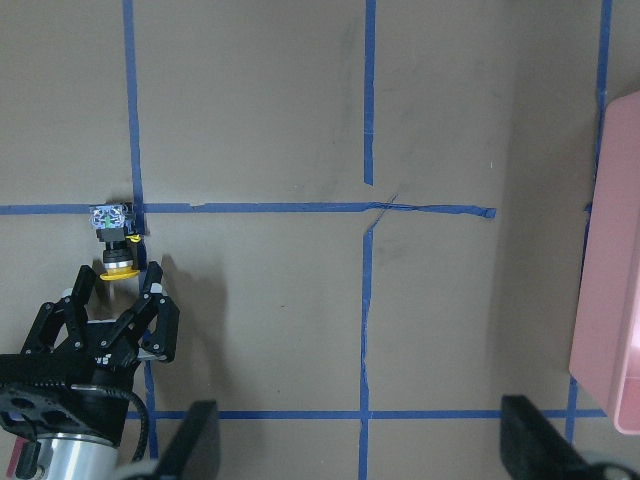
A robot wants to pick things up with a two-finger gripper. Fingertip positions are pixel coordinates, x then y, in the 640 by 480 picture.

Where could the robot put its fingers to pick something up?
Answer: [[90, 248], [159, 229]]

